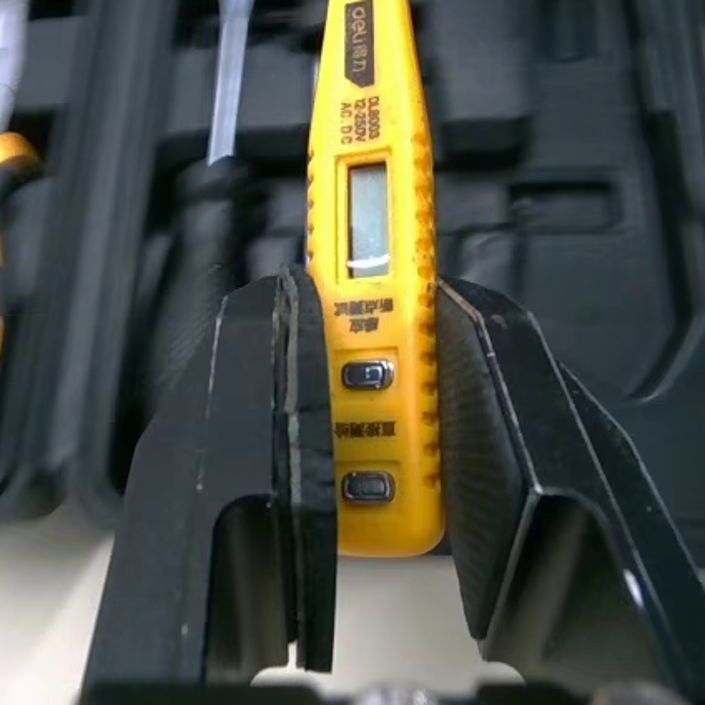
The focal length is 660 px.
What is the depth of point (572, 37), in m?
0.18
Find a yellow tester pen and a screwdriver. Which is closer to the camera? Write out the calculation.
Yellow tester pen: at (369, 142), depth ≈ 9.6 cm
Screwdriver: at (203, 271), depth ≈ 16.7 cm
Compare the depths: 9.6 < 16.7
Closer to the camera: yellow tester pen
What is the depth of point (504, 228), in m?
0.17
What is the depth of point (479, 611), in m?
0.07
